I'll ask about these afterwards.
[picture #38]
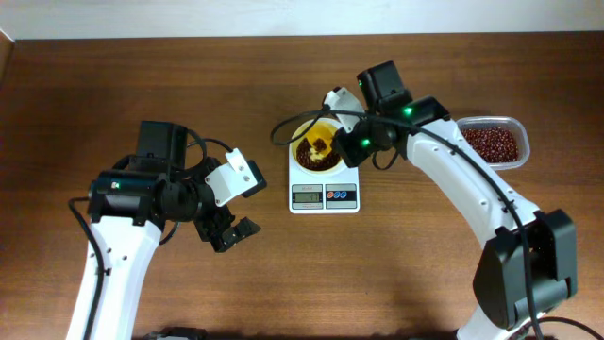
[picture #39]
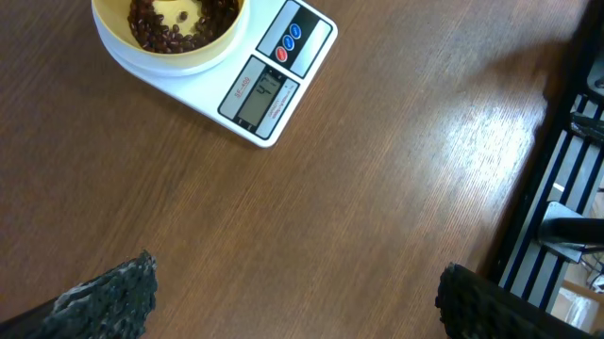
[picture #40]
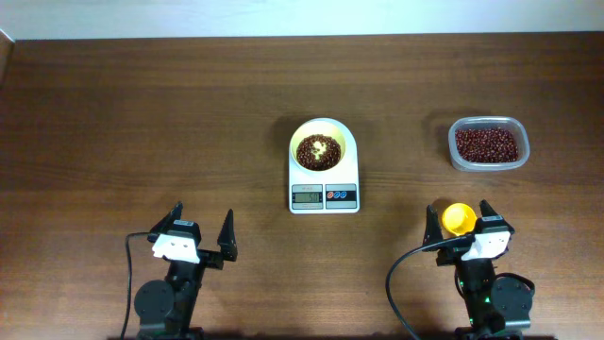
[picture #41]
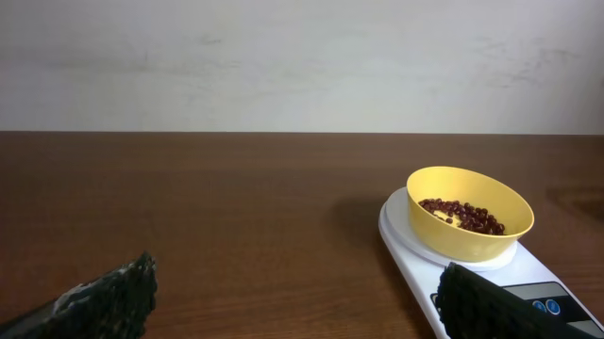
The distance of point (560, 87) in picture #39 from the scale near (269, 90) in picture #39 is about 340 mm.
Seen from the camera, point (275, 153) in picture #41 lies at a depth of 550 mm.
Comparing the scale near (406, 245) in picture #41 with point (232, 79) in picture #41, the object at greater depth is point (232, 79) in picture #41.
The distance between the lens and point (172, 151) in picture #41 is 527 mm.
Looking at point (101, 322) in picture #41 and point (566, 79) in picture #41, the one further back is point (566, 79) in picture #41.
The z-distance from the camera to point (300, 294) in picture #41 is 295 mm.
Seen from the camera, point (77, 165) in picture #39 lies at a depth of 293 mm.
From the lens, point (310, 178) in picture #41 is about 483 mm away.
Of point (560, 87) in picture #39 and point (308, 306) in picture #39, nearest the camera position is point (308, 306) in picture #39.
